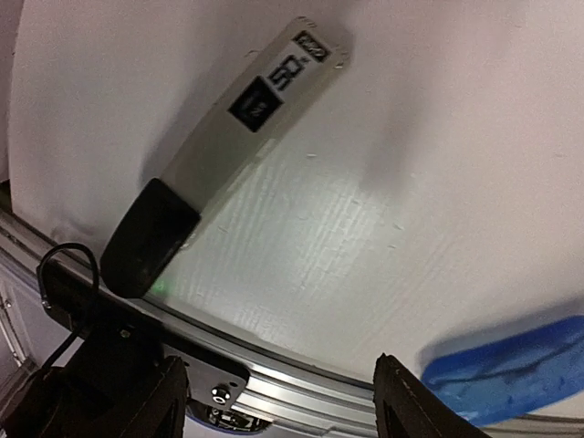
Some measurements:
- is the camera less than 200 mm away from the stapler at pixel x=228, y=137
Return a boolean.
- true
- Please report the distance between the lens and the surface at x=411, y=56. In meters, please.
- 0.123 m
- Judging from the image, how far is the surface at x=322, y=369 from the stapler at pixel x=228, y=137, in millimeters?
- 193 mm
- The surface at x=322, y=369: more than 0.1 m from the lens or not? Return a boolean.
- true
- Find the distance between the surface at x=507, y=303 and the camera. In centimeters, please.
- 17.1 cm
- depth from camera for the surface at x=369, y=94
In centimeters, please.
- 13.5 cm
